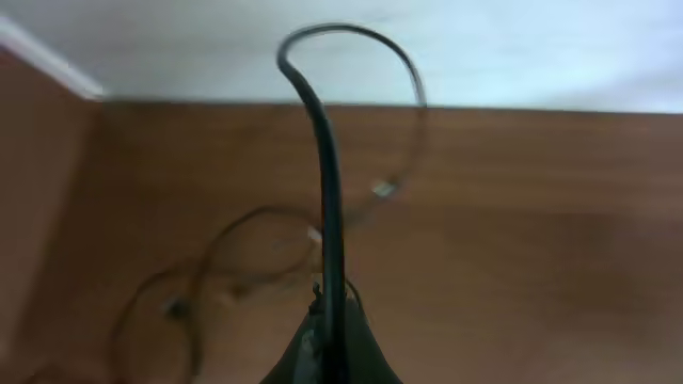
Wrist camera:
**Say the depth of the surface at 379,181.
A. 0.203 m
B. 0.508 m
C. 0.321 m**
B

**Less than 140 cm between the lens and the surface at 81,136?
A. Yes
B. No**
A

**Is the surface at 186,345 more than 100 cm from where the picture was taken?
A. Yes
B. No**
B

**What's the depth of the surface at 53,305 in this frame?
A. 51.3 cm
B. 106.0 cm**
A

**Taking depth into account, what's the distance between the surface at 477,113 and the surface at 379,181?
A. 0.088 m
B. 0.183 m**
B

